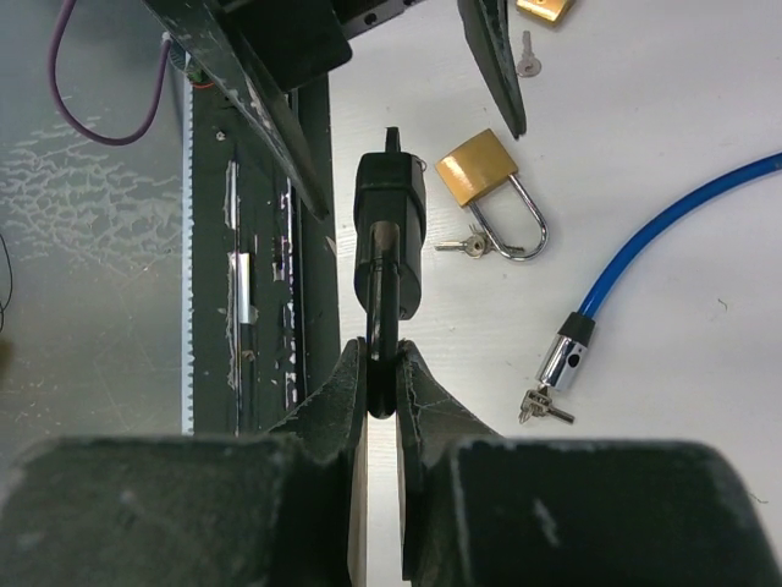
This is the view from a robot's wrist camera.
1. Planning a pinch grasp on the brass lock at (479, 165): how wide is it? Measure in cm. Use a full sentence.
The physical width of the brass lock at (479, 165) comes out to 4.7 cm.
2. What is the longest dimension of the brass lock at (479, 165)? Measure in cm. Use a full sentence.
Based on the photo, the length of the brass lock at (479, 165) is estimated at 11.2 cm.
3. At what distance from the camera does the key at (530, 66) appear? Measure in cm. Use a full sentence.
Measured from the camera, the key at (530, 66) is 41.2 cm away.
